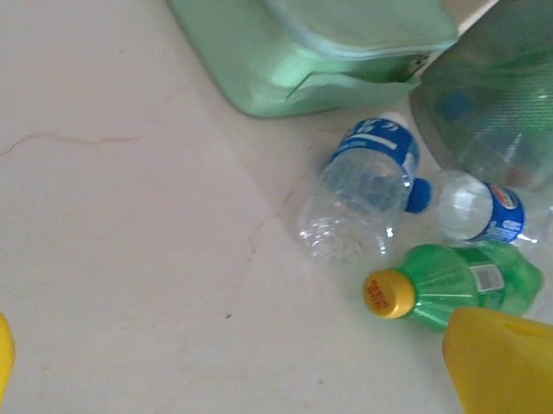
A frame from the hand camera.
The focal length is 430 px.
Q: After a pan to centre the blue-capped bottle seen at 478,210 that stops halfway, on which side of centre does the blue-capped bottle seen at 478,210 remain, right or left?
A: right
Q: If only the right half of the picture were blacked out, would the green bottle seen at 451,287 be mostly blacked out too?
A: yes
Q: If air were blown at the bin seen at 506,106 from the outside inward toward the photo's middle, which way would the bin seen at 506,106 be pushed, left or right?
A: left
